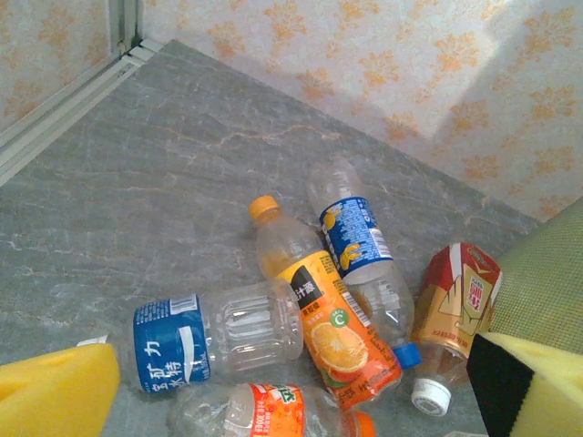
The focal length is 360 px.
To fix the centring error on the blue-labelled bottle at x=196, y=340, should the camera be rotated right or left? Left.
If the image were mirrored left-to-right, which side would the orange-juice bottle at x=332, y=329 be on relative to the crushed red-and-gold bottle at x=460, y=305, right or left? Right.
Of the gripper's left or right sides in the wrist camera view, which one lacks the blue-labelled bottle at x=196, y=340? Right.
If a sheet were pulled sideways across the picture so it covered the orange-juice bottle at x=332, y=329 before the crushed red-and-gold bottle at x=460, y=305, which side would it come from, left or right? Left.
